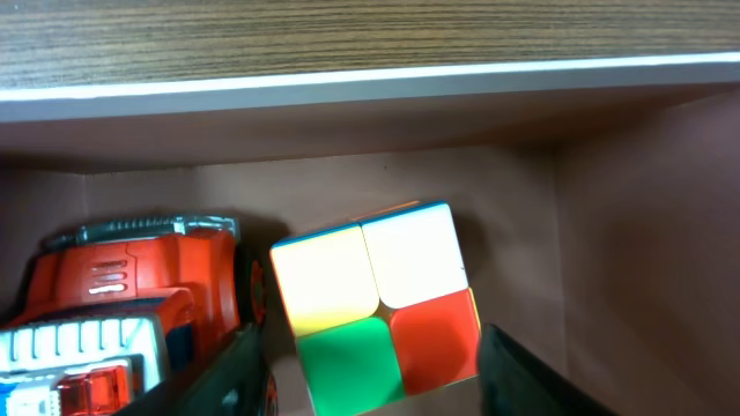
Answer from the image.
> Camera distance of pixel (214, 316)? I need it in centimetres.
about 9.8 cm
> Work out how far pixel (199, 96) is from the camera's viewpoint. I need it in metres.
about 0.064 m
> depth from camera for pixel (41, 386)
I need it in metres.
about 0.070 m
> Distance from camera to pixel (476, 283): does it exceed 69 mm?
yes
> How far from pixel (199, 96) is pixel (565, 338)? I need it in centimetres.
about 16.6 cm
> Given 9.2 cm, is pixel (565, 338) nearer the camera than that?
no
